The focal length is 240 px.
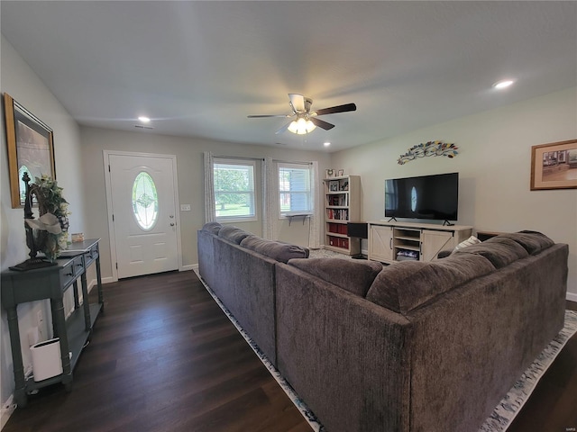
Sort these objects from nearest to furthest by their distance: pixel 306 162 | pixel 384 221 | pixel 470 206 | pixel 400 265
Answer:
1. pixel 400 265
2. pixel 470 206
3. pixel 384 221
4. pixel 306 162

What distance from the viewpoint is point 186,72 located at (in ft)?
7.25

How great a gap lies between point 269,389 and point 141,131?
4185 mm

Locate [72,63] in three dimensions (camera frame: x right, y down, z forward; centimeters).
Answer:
(-186, -132, 206)

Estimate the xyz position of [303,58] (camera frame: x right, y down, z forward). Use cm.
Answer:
(13, -135, 204)

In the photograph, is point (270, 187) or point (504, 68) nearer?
point (504, 68)

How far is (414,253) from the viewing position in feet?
13.3

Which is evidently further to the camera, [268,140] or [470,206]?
[268,140]

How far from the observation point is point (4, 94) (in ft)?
5.36

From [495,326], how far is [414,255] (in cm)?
299

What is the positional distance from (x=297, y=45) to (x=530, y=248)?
91.9 inches

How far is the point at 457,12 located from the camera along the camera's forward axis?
1.57 m

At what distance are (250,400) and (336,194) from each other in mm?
4805

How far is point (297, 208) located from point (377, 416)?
488 cm

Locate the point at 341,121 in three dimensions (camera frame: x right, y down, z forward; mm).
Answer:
(809, -1445, 3654)

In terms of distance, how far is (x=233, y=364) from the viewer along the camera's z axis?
1.87 meters

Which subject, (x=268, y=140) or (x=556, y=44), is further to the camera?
(x=268, y=140)

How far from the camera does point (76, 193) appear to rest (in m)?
3.22

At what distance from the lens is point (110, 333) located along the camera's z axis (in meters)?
2.32

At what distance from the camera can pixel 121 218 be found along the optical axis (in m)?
3.91

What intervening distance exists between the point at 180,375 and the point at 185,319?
876 millimetres

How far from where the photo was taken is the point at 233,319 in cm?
256

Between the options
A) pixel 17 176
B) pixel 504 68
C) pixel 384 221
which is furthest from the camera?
pixel 384 221
